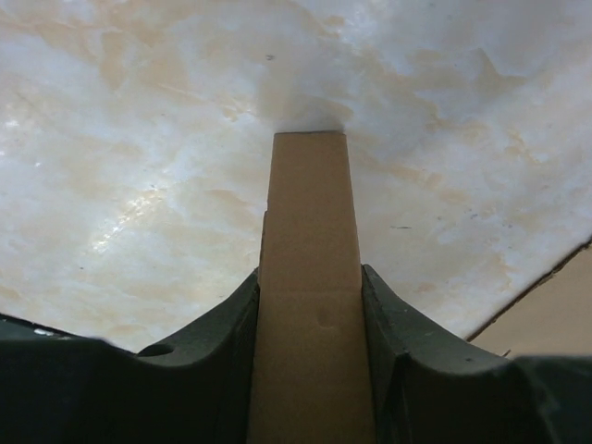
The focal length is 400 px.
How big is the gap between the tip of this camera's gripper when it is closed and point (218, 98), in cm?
7.8

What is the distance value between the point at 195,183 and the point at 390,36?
106 millimetres

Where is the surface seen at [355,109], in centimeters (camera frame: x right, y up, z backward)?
(2.5, 4.6, -16.4)

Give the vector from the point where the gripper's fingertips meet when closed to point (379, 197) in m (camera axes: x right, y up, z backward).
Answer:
(0.036, 0.032, -0.055)

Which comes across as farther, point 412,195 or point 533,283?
point 533,283

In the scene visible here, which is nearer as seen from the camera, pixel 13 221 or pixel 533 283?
pixel 13 221

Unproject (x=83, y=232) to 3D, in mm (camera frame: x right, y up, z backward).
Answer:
(-109, -5, -211)

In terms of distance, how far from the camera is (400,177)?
0.194 metres

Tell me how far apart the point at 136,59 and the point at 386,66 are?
0.301 feet

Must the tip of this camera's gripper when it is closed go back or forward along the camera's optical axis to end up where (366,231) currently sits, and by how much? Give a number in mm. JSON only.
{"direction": "forward", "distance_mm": 74}

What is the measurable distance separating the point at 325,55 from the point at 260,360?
10.8cm

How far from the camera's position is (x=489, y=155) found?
0.187 meters

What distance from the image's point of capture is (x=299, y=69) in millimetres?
150

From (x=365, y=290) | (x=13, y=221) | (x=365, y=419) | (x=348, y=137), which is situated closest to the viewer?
(x=365, y=419)

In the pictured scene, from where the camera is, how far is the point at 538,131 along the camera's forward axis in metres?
0.178

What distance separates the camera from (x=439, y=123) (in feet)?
0.564

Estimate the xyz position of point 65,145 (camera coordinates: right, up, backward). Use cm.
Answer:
(-9.6, 3.2, -17.0)

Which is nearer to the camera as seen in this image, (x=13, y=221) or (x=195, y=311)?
(x=13, y=221)

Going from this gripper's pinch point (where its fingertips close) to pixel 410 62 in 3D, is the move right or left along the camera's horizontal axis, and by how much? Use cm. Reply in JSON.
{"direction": "right", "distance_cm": 3.7}

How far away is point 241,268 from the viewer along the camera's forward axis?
0.243m

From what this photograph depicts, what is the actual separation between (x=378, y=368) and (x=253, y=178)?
0.117 m

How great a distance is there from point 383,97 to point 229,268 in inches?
5.33

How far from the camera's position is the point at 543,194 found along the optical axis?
0.209 m

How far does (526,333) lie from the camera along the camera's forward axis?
0.970ft

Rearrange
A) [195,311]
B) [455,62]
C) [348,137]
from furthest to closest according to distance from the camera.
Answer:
[195,311] → [348,137] → [455,62]

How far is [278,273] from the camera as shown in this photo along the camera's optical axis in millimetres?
124

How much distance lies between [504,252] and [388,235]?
0.082 m
